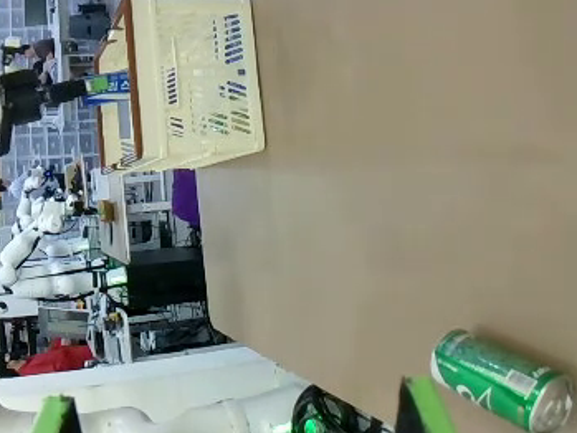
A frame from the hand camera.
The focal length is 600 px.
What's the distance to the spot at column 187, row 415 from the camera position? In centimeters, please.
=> Its depth is about 105.2 cm.
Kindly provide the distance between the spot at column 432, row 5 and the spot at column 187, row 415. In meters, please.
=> It comes to 0.833 m.
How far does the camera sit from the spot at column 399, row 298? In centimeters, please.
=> Close to 64.3 cm.
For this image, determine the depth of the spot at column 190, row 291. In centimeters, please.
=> Somewhere near 349.5 cm.
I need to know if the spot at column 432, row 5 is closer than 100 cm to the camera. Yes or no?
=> yes
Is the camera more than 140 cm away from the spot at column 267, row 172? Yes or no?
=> no
